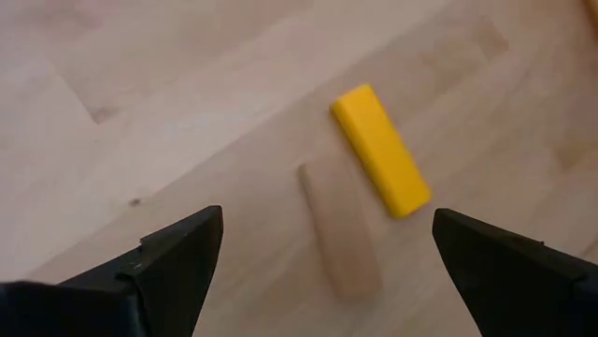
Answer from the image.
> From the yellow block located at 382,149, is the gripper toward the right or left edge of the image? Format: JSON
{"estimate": "left"}
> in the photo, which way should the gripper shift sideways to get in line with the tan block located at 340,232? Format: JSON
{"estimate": "right"}
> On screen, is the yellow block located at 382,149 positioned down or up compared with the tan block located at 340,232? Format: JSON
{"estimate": "up"}
